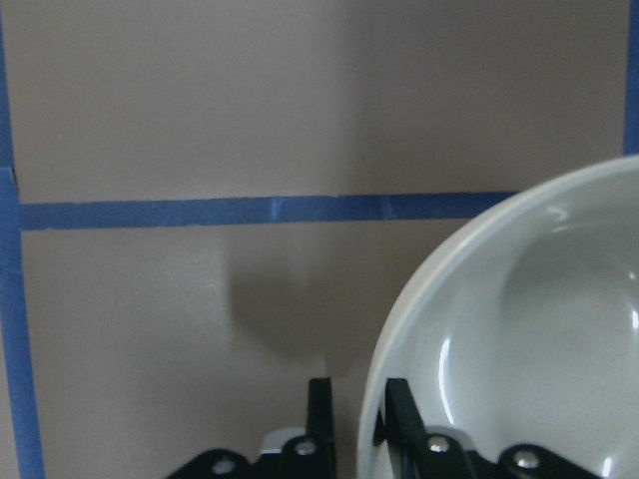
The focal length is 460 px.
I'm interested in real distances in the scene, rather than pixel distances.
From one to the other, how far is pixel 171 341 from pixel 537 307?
0.461 feet

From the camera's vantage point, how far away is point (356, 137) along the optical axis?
17.3 centimetres

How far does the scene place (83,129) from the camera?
169 mm

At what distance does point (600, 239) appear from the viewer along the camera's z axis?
0.166 metres

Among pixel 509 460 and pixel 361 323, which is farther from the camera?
pixel 361 323

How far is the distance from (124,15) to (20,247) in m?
0.093

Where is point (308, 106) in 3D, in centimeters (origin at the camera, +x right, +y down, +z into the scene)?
(-0.5, -5.0, 17.1)

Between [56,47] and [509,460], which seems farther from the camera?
[56,47]

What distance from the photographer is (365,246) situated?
179 millimetres

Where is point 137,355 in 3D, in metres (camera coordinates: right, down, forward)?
(-0.072, 0.044, 0.180)

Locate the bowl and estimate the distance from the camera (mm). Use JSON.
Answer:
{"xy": [520, 338], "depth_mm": 176}

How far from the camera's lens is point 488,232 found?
0.151 metres

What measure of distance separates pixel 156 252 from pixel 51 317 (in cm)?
4.7

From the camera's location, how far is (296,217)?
0.176m

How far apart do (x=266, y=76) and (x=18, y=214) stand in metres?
0.105

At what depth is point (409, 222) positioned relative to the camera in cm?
17.8

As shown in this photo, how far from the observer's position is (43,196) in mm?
171
